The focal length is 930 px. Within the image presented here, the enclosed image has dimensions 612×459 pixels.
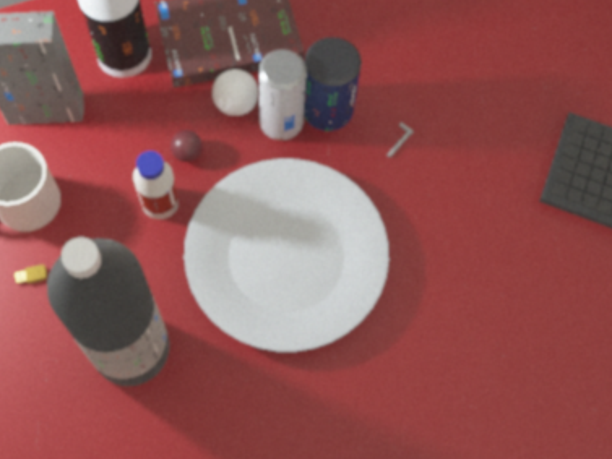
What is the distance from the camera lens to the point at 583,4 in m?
1.26

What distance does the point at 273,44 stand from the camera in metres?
1.19

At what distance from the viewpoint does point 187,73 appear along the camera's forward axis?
1.17 metres

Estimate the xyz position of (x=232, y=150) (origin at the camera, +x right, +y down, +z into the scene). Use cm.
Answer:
(-9.1, -9.9, 115.7)

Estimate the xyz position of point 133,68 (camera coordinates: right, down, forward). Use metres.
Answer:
(-0.220, -0.205, 1.179)

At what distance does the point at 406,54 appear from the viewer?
1.22 m

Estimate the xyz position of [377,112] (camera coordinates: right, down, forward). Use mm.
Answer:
(91, -149, 1184)

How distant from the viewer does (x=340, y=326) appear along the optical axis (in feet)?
3.48

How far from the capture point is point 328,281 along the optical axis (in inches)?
43.11

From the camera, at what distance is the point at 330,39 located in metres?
1.08

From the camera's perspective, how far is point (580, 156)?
1.15 meters

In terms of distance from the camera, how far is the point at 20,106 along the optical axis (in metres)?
1.12
